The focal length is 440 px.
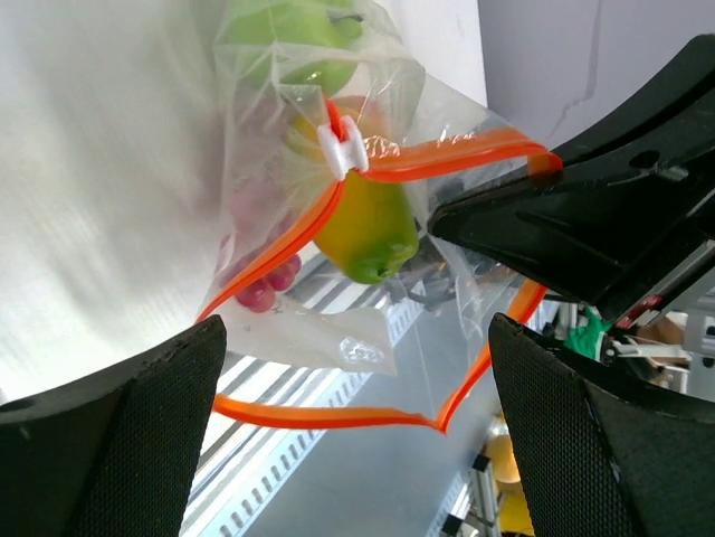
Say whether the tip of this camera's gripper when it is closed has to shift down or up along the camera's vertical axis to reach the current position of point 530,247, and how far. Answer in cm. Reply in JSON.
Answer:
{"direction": "up", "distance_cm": 2.5}

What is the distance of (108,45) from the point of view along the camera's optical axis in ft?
0.741

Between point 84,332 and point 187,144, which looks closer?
point 84,332

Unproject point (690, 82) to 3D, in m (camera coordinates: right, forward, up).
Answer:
(0.121, 0.156, 0.066)

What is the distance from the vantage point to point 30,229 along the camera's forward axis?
0.208 m

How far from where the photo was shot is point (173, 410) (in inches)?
4.26

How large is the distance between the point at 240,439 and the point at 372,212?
0.711 ft

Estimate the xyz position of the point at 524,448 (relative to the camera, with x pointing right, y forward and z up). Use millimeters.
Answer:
(45, 117, -50)

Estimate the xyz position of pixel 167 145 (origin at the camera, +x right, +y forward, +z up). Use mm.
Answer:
(-114, 257, 70)

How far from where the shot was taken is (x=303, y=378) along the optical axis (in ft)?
1.235

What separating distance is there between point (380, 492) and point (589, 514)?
0.468 metres

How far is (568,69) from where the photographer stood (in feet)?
2.046

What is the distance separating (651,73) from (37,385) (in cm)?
72.6

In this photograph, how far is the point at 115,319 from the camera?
0.245 metres

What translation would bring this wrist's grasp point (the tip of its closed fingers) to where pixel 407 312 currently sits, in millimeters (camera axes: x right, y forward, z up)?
(58, 358, -38)

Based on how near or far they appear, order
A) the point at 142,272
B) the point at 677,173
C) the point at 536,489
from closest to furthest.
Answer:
the point at 536,489 < the point at 677,173 < the point at 142,272

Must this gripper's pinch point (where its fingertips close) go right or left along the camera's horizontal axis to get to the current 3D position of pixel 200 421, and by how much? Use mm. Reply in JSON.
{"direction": "left", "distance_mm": 44}

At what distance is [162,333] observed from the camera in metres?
0.269

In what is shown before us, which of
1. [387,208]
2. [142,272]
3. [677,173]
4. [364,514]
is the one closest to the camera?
[677,173]

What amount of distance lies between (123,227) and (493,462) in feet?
2.414

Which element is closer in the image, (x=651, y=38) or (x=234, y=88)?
(x=234, y=88)

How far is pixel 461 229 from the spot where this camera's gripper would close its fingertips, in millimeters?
63

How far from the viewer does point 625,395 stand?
0.079 m

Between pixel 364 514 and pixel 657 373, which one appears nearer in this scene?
pixel 364 514

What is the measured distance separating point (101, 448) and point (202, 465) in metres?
0.256

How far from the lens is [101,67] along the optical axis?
0.224 metres

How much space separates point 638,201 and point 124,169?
0.248 meters
